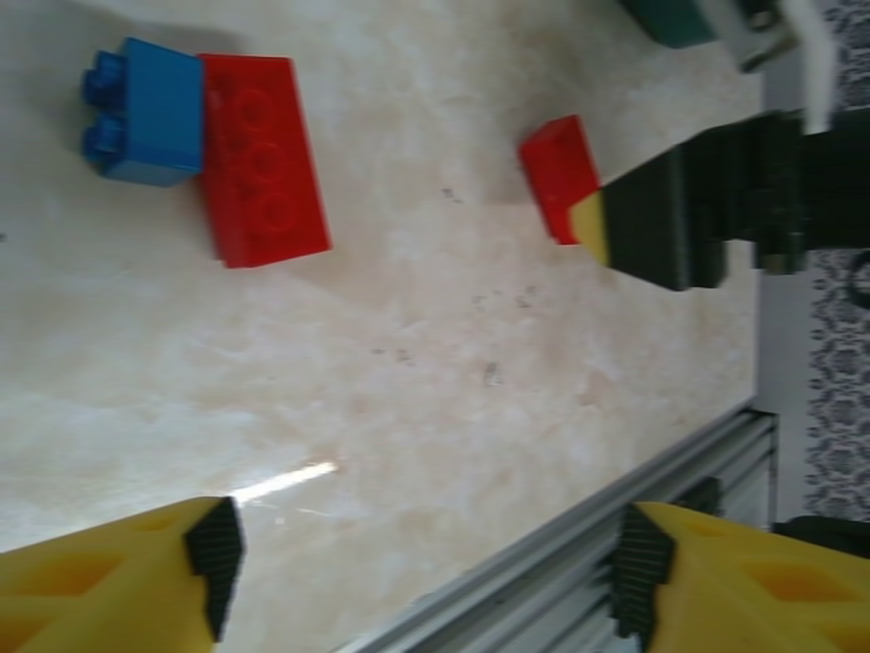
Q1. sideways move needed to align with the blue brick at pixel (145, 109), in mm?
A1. left 76mm

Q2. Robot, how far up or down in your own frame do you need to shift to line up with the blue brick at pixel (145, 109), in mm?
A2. up 63mm

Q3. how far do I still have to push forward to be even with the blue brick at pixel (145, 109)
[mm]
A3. approximately 81mm

